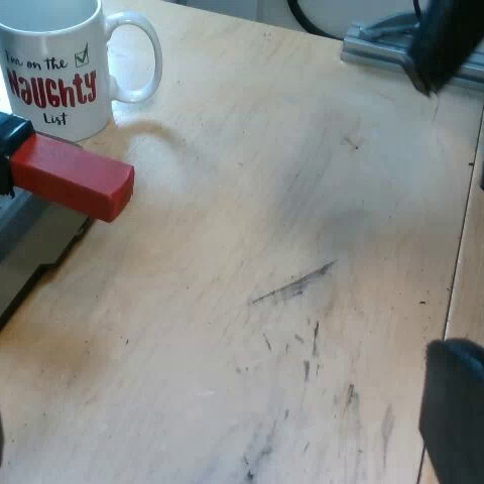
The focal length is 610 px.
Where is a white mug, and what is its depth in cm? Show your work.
Pixel: (55, 71)
Endpoints: (1, 70), (161, 70)
Apparent span = 161 − 1 = 160 px
Actual span ≈ 12.2 cm
Depth = focal length × actual span ÷ apparent span = 610 × 12.2 ÷ 160 = 46.5 cm
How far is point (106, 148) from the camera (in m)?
0.486
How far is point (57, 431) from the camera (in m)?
0.331
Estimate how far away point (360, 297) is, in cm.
39.5
